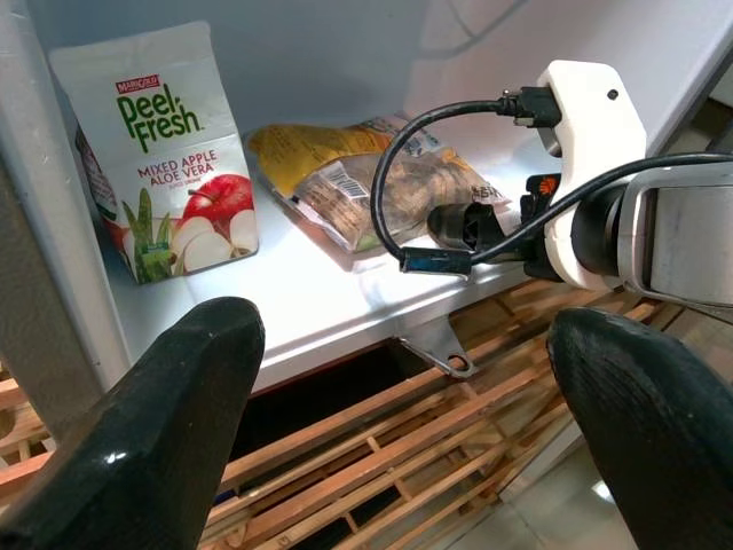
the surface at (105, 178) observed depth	203 mm
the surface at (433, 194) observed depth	327 mm
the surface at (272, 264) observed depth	268 mm
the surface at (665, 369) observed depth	68 mm
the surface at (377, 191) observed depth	225 mm
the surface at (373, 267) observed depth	283 mm
